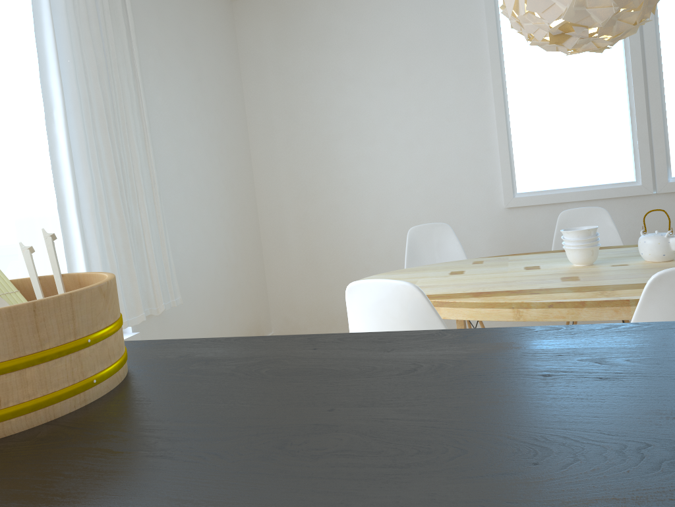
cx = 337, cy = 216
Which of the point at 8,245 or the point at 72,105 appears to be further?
the point at 72,105

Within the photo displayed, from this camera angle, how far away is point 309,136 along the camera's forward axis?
446cm

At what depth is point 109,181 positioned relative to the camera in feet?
9.29

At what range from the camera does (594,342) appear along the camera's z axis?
717mm

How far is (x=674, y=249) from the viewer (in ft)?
7.61

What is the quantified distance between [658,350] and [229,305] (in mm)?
3602

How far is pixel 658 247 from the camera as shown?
7.65ft

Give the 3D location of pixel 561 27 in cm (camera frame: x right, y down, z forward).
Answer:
(83, -70, 215)

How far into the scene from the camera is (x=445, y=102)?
4.15m

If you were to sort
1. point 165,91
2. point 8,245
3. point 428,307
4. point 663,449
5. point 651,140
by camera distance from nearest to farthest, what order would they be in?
1. point 663,449
2. point 428,307
3. point 8,245
4. point 165,91
5. point 651,140

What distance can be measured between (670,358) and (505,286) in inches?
64.0

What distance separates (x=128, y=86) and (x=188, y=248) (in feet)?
3.46

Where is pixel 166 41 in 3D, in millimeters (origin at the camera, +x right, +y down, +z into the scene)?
(-1058, -1083, 3607)

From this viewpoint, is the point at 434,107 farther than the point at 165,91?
Yes

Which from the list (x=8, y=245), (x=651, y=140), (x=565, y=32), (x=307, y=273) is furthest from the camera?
(x=307, y=273)

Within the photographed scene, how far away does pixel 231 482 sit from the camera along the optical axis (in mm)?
469

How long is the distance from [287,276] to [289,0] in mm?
2116

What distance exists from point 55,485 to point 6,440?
16 cm

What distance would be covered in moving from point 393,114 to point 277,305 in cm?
175

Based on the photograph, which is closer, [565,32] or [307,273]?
[565,32]

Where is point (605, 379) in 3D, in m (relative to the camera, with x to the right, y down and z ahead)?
(0.27, 0.17, 0.59)

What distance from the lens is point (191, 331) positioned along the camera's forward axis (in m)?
3.57

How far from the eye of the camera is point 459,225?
4187 mm
